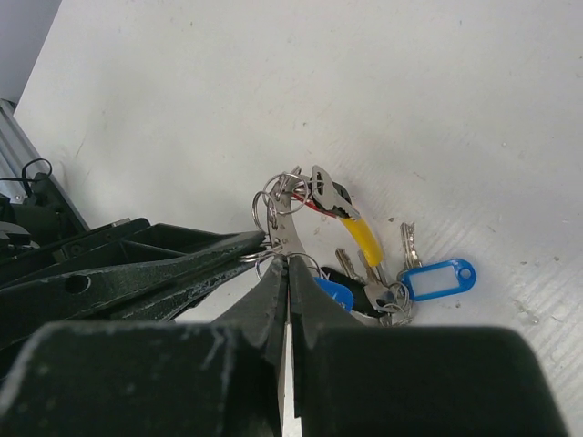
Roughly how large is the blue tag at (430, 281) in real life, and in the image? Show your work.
Actual size ≈ 4.4 cm
Opposite edges: (407, 287), (474, 271)
Apparent size = sqrt((474 - 407)^2 + (287 - 271)^2) = 69 px
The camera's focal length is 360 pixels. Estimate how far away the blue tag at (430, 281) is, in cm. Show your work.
Depth = focal length * actual size / apparent size = 360 * 4.4 / 69 = 23.0 cm
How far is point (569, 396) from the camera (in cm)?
19.9
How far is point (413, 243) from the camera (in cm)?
24.9
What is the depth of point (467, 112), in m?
0.239
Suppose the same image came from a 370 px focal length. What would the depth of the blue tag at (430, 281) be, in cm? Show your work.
Depth = focal length * actual size / apparent size = 370 * 4.4 / 69 = 23.6 cm
